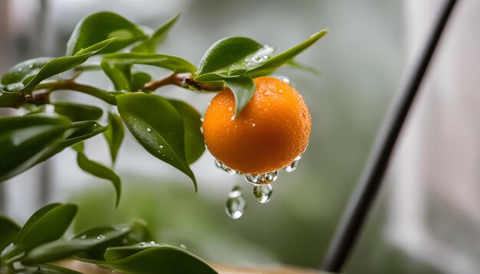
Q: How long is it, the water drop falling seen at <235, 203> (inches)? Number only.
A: 0.6
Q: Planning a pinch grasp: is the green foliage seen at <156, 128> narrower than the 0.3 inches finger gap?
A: no
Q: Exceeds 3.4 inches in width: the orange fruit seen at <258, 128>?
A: no
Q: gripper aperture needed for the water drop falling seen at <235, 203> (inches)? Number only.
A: 0.3
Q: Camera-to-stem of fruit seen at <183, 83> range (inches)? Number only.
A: 11.2
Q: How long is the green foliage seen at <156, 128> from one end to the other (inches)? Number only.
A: 1.7
